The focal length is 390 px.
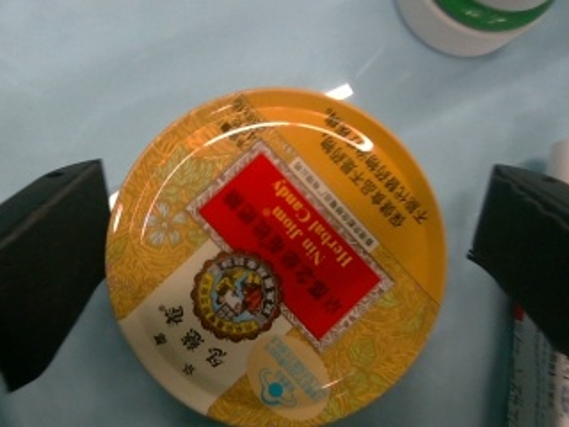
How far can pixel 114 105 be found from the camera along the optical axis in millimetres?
103

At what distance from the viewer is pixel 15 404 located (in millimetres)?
95

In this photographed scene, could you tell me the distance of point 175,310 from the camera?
7.6 cm

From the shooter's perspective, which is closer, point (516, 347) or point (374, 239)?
point (374, 239)

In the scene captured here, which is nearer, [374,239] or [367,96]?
[374,239]

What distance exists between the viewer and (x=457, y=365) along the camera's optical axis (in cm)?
10.8

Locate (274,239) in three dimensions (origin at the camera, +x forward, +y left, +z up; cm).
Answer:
(7.9, 0.2, -0.5)

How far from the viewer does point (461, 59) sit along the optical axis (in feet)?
0.373

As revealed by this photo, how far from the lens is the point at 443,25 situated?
103 mm

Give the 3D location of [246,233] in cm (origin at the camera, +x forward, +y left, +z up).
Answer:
(7.8, 0.8, -0.4)

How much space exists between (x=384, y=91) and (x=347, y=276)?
58 mm

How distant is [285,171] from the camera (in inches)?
3.13

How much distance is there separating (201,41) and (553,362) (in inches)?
4.73

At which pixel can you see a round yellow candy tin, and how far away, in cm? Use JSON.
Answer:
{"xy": [274, 258], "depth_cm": 7.9}

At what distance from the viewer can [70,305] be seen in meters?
0.071

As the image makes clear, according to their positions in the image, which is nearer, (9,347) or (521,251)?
(9,347)

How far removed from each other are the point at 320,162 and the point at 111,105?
0.062 metres

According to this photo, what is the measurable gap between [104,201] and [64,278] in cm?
1.9
